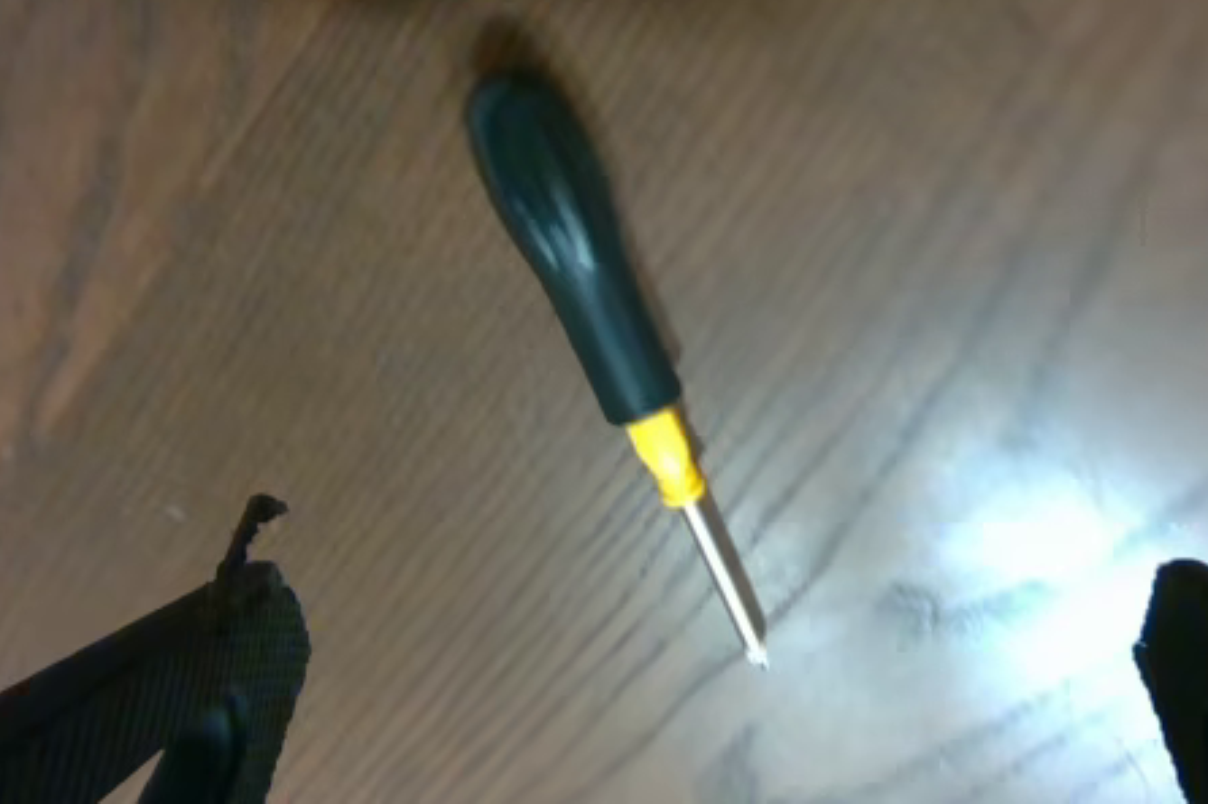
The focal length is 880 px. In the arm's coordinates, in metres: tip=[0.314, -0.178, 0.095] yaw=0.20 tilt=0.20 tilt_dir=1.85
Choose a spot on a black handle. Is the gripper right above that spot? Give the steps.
Black handle: at (534, 150)
Spot straight below the gripper: (725, 358)
Gap right in the picture ≈ -0.037 m
Gap up in the picture ≈ 0.047 m
Picture right, in the arm's axes = (cos(yaw), sin(yaw)) = (cos(0.20), sin(0.20)) = (0.980, 0.199)
Picture up, in the arm's axes = (-sin(yaw), cos(yaw)) = (-0.199, 0.980)
Move = gap right · picture right + gap up · picture up = -0.037 · (0.980, 0.199) + 0.047 · (-0.199, 0.980) = (-0.046, 0.039) m
New position = tip + move = (0.314, -0.178) + (-0.046, 0.039) = (0.268, -0.139) m
Distance to move = √((-0.046)² + 0.039²) = 0.060 m
Lined up (within 0.02 m)? 0.060 ≥ 0.02, so no
